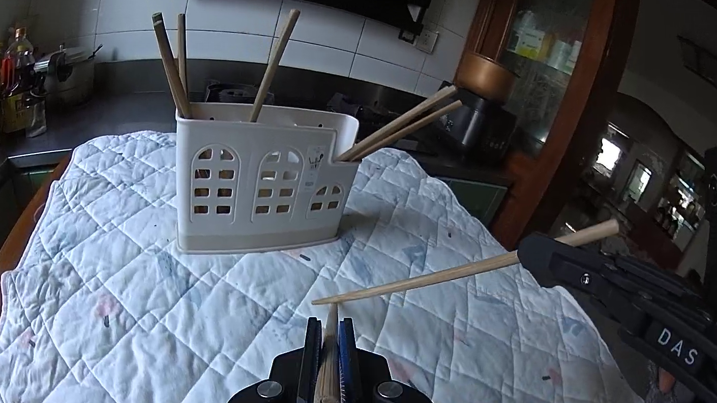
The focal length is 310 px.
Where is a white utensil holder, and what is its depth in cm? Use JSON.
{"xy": [264, 184], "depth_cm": 28.8}
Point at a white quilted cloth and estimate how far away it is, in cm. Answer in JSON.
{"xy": [117, 327], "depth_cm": 21.5}
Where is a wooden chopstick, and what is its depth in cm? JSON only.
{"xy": [168, 60], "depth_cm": 17.2}
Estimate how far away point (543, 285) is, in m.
0.137
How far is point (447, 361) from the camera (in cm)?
27.8
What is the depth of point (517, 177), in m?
1.028
